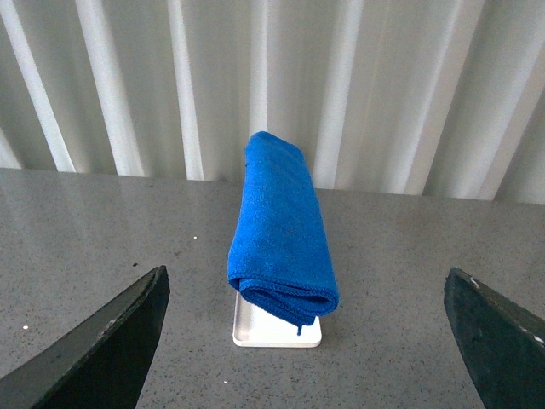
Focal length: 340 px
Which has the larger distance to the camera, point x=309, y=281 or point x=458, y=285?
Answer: point x=309, y=281
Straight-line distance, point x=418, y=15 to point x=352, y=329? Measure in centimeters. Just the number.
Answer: 51.0
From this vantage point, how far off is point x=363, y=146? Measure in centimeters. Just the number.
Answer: 70.4
